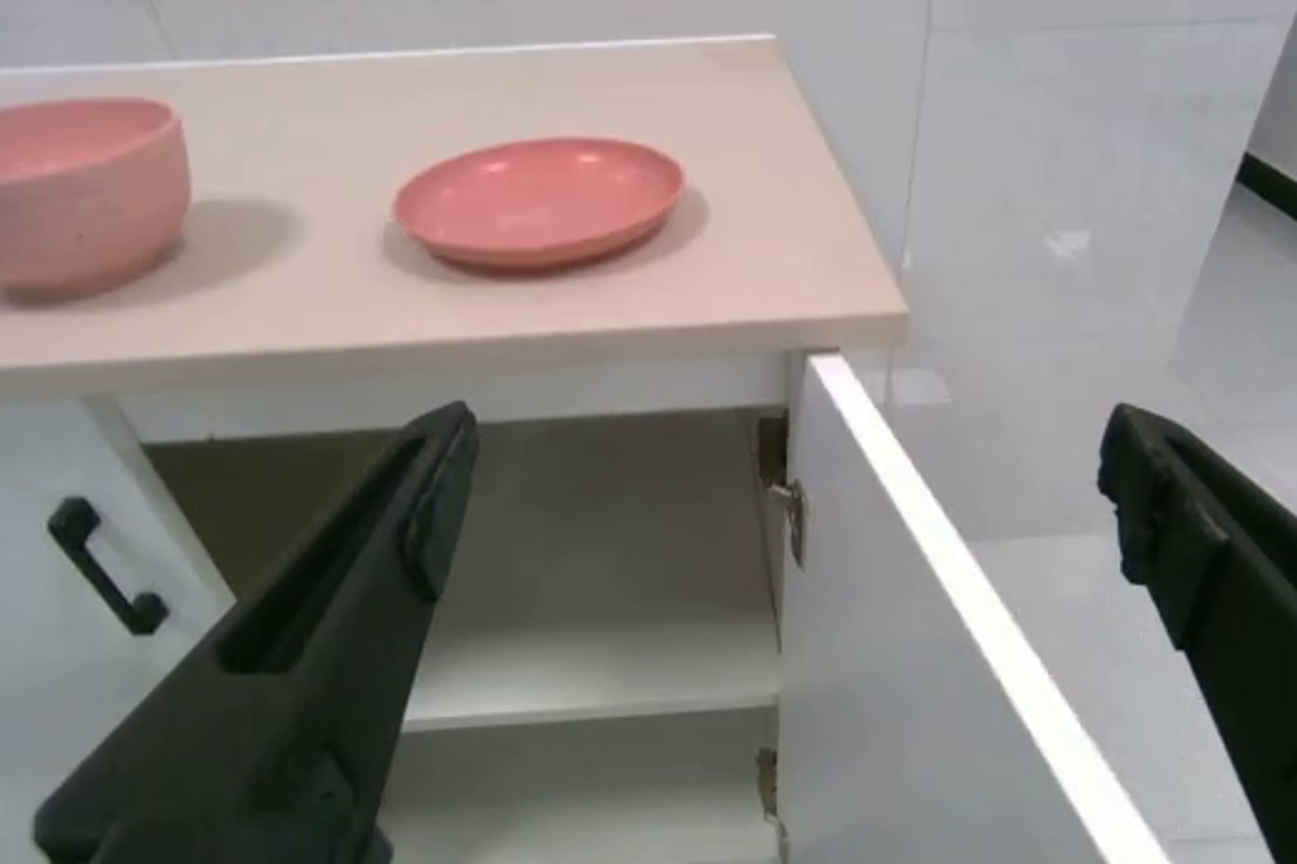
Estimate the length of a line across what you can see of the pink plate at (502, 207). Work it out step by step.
Physical span ≈ 16.0 cm
Edge pixels: (397, 217), (680, 191)
Span in pixels = √((680 − 397)² + (217 − 191)²) = 284 px
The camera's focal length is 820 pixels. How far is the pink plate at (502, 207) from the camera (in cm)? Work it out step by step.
Distance = focal length × physical span ÷ span in pixels = 820 × 16.0 ÷ 284 = 46.2 cm
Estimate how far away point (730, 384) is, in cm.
42.7
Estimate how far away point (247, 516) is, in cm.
76.3
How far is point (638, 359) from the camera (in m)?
0.391
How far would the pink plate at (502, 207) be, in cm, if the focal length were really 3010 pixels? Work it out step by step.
Distance = focal length × physical span ÷ span in pixels = 3010 × 16.0 ÷ 284 = 169.6 cm
